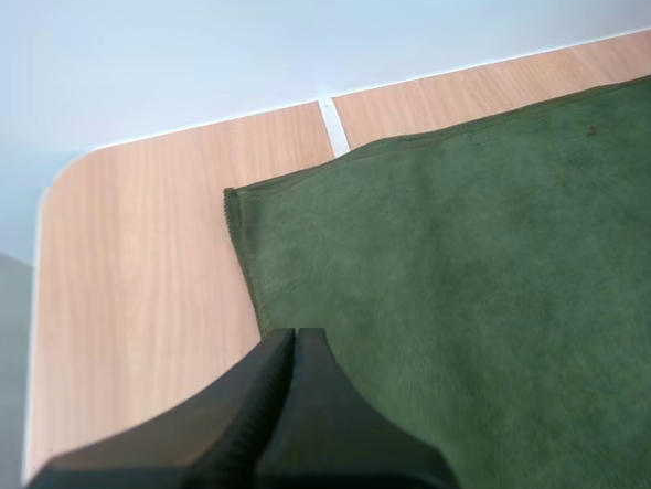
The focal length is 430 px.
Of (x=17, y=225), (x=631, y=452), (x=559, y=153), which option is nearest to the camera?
(x=631, y=452)

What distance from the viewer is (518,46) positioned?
1.057 ft

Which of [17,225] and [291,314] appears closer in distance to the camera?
[291,314]

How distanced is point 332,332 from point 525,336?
4.46 inches

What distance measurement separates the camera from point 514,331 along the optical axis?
0.814ft

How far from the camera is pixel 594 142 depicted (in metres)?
0.29

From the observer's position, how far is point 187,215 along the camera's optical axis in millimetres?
299

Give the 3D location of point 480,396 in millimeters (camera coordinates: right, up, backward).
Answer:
(87, -85, -237)

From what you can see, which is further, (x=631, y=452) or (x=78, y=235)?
(x=78, y=235)

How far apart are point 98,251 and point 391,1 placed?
25.1 centimetres

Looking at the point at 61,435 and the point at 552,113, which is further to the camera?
the point at 552,113

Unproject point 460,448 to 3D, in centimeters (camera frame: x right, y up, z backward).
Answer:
(7.3, -11.0, -22.8)

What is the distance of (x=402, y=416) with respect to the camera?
0.24 meters

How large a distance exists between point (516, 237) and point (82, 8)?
0.28m

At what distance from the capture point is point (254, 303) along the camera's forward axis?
0.27m

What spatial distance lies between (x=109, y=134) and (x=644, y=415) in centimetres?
38.5

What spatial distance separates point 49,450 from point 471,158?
1.037 feet

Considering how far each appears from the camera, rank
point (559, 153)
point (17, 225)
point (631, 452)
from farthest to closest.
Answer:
point (17, 225)
point (559, 153)
point (631, 452)

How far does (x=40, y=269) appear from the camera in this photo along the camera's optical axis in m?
0.29

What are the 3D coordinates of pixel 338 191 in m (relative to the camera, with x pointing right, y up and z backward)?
(0.009, 0.036, -0.290)

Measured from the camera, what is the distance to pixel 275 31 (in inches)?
10.42

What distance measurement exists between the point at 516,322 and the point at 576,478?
3.28 inches

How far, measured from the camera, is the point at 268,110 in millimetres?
328
